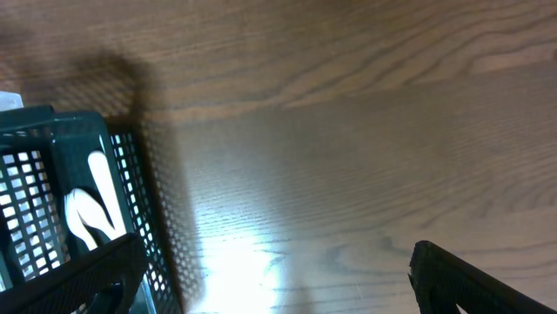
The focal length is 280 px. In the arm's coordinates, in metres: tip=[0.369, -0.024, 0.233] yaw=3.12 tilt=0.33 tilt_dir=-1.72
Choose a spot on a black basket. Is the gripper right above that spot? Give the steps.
Black basket: at (49, 139)
Where the gripper would land: (268, 164)
Gap right in the picture: about -0.247 m
Gap up in the picture: about 0.029 m
Picture right, in the arm's axes = (cos(yaw), sin(yaw)) = (cos(3.12), sin(3.12)) = (-1.000, 0.022)
Picture up, in the arm's axes = (-sin(yaw), cos(yaw)) = (-0.022, -1.000)
Move = gap right * picture right + gap up * picture up = -0.247 * (-1.000, 0.022) + 0.029 * (-0.022, -1.000) = (0.246, -0.034) m
Target = tip + move = (0.369, -0.024) + (0.246, -0.034) = (0.615, -0.058) m
Length of the move = sqrt(0.246^2 + (-0.034)^2) = 0.248 m
Lined up (within 0.02 m)? 0.248 >= 0.02, so no
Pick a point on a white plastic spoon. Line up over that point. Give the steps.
White plastic spoon: at (90, 209)
Where the gripper would land: (268, 164)
Gap right in the picture: about -0.208 m
Gap up in the picture: about -0.054 m
Picture right, in the arm's axes = (cos(yaw), sin(yaw)) = (cos(3.12), sin(3.12)) = (-1.000, 0.022)
Picture up, in the arm's axes = (-sin(yaw), cos(yaw)) = (-0.022, -1.000)
Move = gap right * picture right + gap up * picture up = -0.208 * (-1.000, 0.022) + (-0.054) * (-0.022, -1.000) = (0.209, 0.049) m
Target = tip + move = (0.369, -0.024) + (0.209, 0.049) = (0.578, 0.025) m
Length of the move = sqrt(0.209^2 + 0.049^2) = 0.215 m
Already lined up (within 0.02 m)? 0.215 >= 0.02, so no
